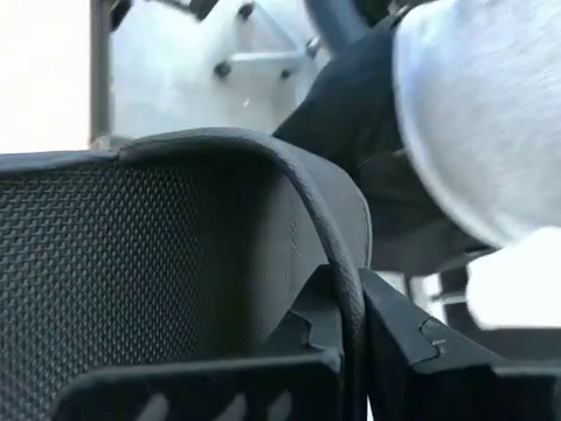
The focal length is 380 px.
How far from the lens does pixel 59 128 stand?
1.088ft

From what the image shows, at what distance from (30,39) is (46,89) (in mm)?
44

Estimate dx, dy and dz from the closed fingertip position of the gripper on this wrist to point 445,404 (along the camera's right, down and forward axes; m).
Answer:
(0.001, 0.004, -0.063)

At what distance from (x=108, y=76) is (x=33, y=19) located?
69mm

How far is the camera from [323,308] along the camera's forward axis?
77 millimetres

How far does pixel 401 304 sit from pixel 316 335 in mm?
23

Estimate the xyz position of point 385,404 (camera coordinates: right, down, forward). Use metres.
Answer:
(0.020, 0.038, 0.072)

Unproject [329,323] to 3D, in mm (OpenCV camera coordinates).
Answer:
(9, 21, 70)

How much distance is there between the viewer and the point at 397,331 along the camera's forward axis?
0.066 metres

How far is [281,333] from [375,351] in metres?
0.023

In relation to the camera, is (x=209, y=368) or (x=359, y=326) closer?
(x=209, y=368)

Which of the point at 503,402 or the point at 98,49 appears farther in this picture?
the point at 98,49

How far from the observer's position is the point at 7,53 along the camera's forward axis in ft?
1.075

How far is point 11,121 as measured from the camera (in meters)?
0.311

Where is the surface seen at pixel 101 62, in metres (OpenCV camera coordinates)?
(-0.166, -0.137, 0.366)

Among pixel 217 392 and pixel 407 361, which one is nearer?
pixel 217 392

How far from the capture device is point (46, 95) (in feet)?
1.102

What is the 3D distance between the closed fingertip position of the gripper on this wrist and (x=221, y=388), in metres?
0.077

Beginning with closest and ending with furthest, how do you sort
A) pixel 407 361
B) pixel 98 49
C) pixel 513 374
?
pixel 513 374, pixel 407 361, pixel 98 49

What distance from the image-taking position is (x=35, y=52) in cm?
33.9

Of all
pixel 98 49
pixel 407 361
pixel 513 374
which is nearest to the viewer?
pixel 513 374

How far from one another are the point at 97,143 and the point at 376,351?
1.099 feet

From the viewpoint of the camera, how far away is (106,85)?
0.365m

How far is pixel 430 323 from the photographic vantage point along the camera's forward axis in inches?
2.68

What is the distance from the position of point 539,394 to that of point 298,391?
0.074 feet

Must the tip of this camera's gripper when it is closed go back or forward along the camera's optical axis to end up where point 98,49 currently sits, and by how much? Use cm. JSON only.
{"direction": "forward", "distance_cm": 26.0}
